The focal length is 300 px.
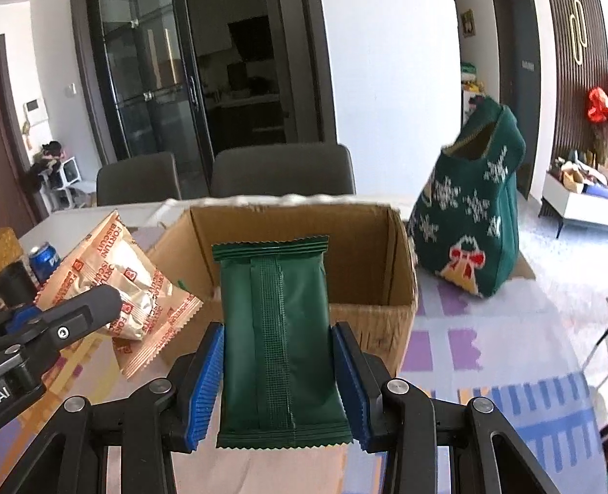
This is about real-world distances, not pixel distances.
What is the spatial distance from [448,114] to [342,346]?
1.417 meters

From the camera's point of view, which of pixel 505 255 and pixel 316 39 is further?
pixel 316 39

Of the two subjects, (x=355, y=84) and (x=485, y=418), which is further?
(x=355, y=84)

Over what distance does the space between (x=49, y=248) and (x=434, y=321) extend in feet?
2.075

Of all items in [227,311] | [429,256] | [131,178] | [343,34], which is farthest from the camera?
[343,34]

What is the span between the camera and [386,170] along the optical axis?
1.391 meters

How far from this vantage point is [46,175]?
1524 mm

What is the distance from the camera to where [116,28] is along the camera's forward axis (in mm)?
1211

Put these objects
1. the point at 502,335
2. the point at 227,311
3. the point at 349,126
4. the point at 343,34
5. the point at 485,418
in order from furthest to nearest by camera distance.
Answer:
the point at 349,126
the point at 343,34
the point at 502,335
the point at 227,311
the point at 485,418

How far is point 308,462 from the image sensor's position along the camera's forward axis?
220mm

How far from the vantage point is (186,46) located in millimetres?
1258

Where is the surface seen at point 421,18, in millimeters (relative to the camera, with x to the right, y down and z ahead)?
(537, -984, 949)

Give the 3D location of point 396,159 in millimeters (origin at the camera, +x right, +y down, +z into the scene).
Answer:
(449, -418, 1350)

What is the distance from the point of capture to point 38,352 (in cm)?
6.4

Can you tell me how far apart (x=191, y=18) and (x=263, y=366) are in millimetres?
1826

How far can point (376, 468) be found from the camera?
20.8cm

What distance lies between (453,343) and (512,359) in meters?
0.083

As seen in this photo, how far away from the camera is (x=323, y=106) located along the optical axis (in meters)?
1.266

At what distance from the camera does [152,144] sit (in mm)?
1670

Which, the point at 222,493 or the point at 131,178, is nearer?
the point at 222,493

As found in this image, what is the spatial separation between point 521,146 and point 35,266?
0.777 meters

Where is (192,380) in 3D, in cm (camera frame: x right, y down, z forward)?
(-3.1, 3.8, 7.4)

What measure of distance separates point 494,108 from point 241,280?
396 mm
